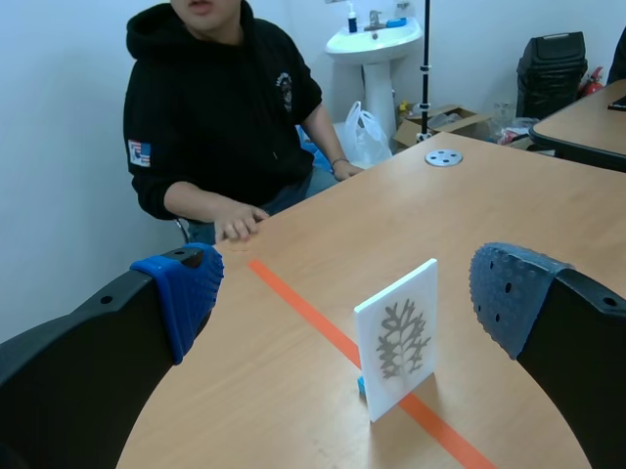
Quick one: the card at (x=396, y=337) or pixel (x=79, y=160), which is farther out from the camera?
pixel (x=79, y=160)
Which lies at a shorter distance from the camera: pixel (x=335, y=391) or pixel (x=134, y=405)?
pixel (x=134, y=405)
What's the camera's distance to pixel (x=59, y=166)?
84.3 cm
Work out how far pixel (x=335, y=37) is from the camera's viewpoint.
230.3 cm
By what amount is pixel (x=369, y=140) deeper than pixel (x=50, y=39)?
132.9 cm
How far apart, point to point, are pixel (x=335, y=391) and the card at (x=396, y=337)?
11.1 cm
